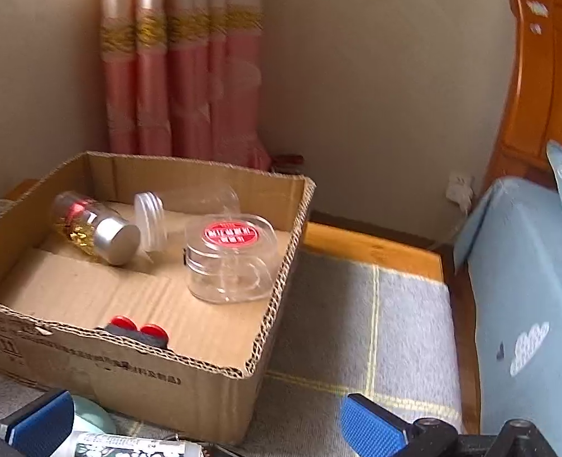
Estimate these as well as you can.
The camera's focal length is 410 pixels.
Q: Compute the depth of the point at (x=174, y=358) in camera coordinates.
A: 19.4 centimetres
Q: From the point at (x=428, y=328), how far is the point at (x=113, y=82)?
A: 59.9 centimetres
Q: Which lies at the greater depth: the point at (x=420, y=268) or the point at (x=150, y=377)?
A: the point at (x=420, y=268)
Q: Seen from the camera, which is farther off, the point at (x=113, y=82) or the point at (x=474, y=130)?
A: the point at (x=474, y=130)
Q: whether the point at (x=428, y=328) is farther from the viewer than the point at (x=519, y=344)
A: no
